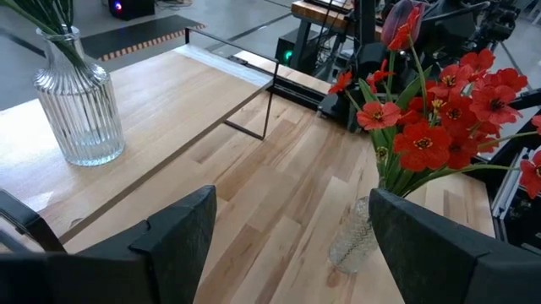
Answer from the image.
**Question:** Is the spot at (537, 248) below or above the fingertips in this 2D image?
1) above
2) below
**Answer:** 2)

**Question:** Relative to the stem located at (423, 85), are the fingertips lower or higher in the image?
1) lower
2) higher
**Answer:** 1)

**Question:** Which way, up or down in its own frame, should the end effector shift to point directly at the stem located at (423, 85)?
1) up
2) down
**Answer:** 1)

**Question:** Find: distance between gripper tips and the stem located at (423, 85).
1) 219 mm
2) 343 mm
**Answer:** 1)

